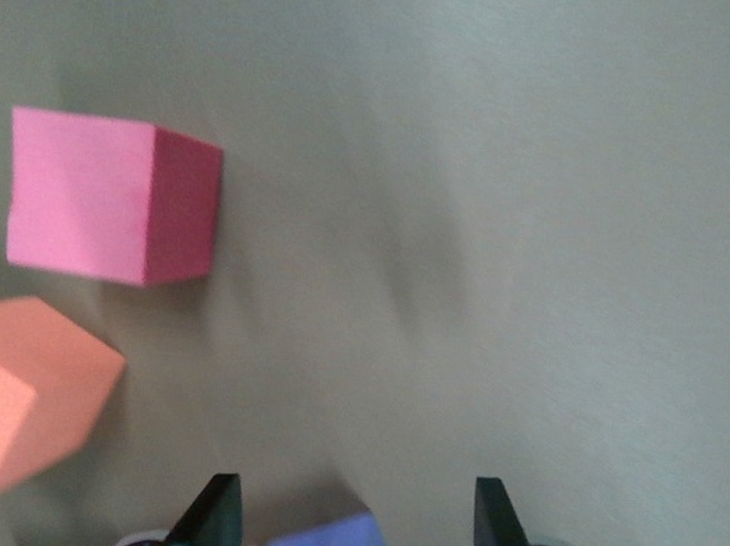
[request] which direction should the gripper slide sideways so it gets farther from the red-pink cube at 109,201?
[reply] right
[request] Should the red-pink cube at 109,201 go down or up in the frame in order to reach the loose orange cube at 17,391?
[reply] down
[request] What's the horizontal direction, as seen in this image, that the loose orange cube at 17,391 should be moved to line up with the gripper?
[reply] right
